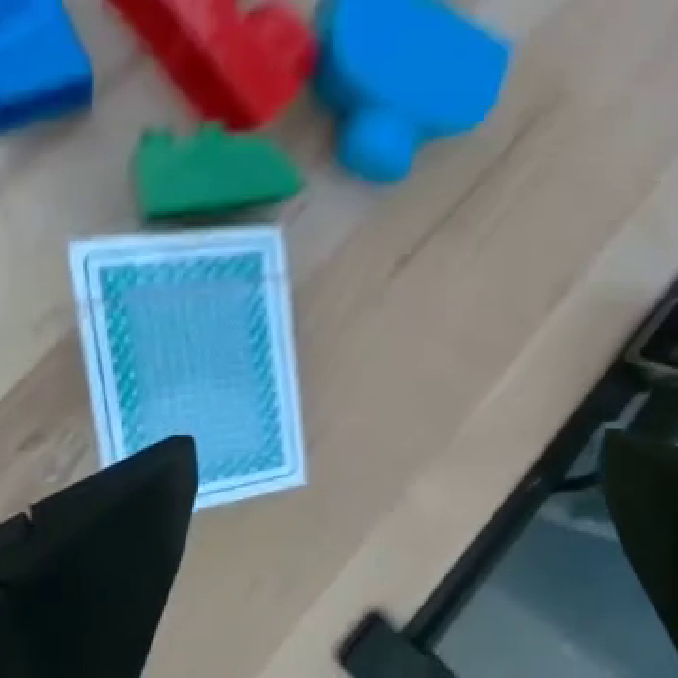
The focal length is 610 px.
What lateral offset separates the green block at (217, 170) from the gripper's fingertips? 2 inches left
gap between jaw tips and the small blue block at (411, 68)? Approximately 5 inches
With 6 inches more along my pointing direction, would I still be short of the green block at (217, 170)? No
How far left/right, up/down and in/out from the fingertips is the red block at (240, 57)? 2 inches left / 3 inches up / 4 inches forward
